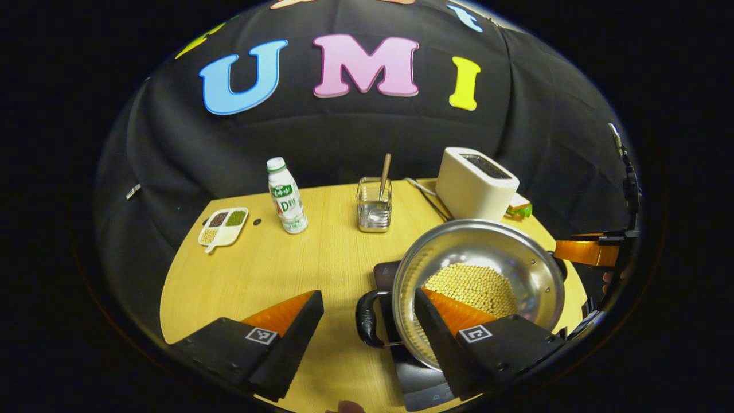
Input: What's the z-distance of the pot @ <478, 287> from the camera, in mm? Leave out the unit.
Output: 227
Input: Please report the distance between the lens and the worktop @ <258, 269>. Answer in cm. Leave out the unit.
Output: 33.9
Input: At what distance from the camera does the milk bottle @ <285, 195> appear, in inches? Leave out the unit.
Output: 14.3
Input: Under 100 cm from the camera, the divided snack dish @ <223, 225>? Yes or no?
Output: Yes
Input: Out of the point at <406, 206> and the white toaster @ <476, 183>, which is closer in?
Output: white toaster @ <476, 183>
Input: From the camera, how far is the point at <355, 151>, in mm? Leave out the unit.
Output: 637
